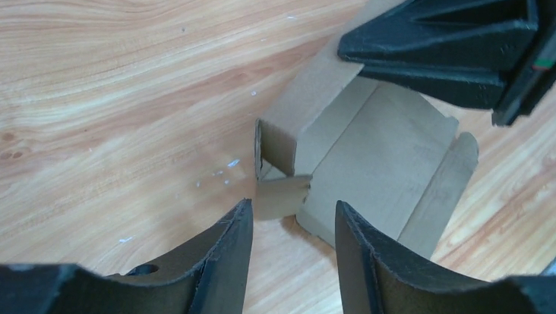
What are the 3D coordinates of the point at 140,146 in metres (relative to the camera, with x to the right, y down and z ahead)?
(-0.085, -0.006, 0.208)

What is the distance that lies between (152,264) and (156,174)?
0.446 ft

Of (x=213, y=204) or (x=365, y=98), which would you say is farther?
(x=365, y=98)

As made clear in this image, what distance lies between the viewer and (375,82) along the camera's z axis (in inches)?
10.69

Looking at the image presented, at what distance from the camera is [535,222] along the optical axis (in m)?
0.290

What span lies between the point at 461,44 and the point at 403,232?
15.5cm

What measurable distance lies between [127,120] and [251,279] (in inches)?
4.99

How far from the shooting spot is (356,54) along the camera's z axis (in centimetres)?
15.6

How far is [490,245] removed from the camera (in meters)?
0.268

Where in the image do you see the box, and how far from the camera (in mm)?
(382, 158), 257 mm

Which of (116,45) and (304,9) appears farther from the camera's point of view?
(304,9)

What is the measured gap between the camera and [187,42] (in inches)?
9.19

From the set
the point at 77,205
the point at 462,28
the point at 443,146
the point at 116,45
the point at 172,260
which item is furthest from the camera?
the point at 443,146

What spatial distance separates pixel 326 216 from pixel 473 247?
0.138 meters

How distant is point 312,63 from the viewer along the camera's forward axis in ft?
0.537

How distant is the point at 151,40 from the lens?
226mm

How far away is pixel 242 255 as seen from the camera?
0.357 ft

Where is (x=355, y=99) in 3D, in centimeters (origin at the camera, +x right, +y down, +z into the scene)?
(6.2, -4.6, 26.2)
